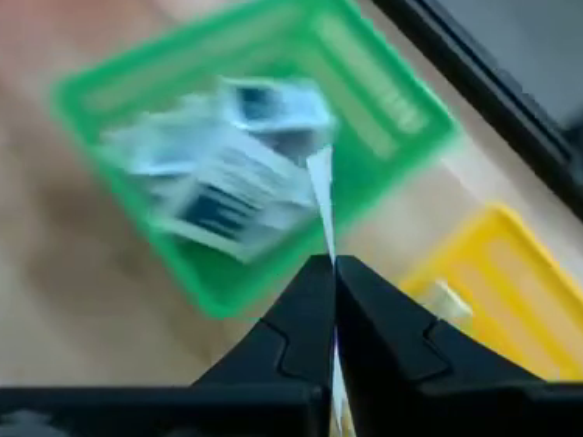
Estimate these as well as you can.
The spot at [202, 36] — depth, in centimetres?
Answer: Roughly 22.6 cm from the viewpoint.
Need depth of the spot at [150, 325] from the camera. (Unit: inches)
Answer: Close to 8.9 in.
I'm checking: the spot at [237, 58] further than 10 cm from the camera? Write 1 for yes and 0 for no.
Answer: 1
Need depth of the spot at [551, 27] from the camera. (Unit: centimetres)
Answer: About 188.5 cm from the camera.
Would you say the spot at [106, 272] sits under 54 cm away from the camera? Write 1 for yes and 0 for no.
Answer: 1
